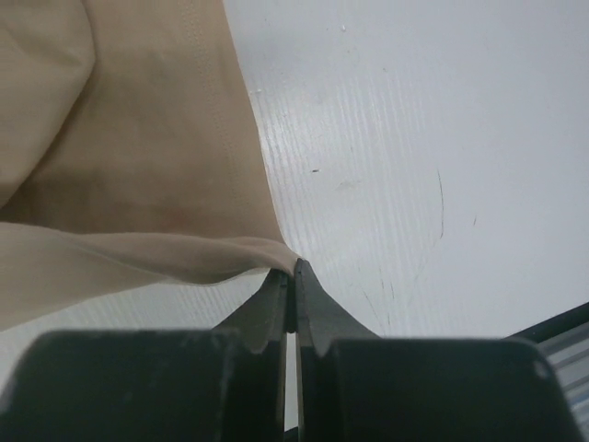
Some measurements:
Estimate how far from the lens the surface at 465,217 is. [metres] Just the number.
0.259

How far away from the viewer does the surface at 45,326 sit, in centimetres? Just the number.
20.6

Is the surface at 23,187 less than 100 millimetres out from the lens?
No.

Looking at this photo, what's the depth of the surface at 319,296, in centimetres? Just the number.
10.3

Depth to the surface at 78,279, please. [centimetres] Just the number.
19.0

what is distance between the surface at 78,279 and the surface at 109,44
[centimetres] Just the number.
12.1

